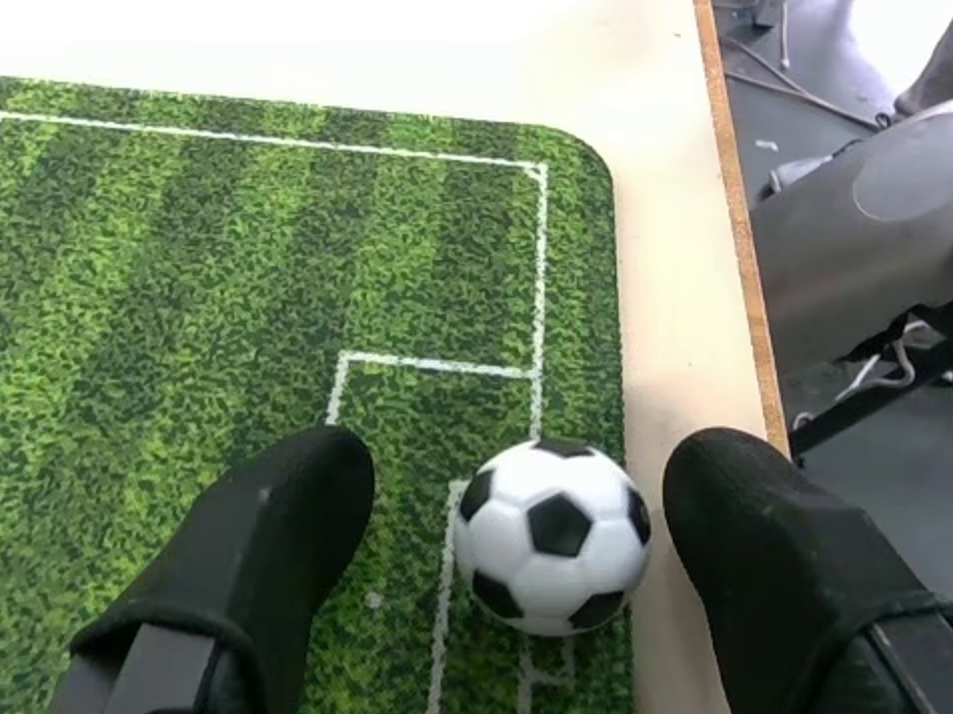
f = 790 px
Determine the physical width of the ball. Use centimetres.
Looks like 2.5 cm.

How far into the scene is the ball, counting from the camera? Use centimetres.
The camera is 9.4 cm from the ball.

